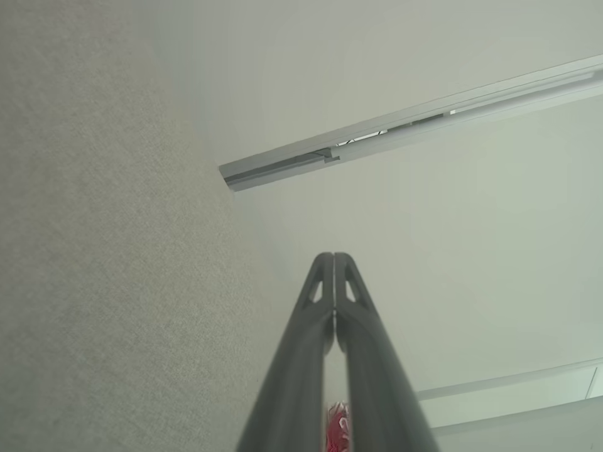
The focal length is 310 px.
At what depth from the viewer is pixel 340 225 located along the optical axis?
0.776m

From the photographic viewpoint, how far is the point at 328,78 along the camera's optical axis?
59.6cm

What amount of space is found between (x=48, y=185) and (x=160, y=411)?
0.152 meters

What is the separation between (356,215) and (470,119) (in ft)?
1.081

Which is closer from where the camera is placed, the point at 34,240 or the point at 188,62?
the point at 34,240

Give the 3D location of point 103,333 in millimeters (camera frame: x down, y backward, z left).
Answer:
(62, -185, 113)

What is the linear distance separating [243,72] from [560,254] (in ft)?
3.028

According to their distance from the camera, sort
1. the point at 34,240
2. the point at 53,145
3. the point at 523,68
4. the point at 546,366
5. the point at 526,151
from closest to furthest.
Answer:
the point at 34,240
the point at 53,145
the point at 523,68
the point at 526,151
the point at 546,366

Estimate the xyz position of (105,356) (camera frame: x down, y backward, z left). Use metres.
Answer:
(0.074, -0.181, 0.110)

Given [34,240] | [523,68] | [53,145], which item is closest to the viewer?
[34,240]

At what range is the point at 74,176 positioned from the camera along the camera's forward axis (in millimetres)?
200

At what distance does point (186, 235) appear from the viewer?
0.956ft

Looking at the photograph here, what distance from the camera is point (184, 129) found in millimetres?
354

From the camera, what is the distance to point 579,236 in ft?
2.406

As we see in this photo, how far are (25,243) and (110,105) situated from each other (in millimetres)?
134

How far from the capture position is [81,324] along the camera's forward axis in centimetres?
17.5

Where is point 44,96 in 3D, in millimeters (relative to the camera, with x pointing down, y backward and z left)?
(-76, -196, 151)

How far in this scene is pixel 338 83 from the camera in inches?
23.61

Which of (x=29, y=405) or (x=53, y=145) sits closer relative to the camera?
(x=29, y=405)

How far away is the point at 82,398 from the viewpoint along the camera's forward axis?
0.162 m

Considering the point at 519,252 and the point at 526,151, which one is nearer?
the point at 526,151

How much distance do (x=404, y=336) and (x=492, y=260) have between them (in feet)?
1.245

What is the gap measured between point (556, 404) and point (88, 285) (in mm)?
1630
